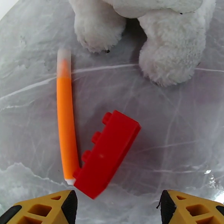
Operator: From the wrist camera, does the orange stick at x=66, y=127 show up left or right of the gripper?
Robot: Left.
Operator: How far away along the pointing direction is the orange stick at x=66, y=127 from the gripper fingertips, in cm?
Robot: 6.1cm.
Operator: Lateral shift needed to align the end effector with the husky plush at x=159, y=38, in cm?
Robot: 2.6cm to the right.
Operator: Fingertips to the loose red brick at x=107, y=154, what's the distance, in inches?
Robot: 1.2in.
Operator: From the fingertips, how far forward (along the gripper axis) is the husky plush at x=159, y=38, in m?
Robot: 0.053m.
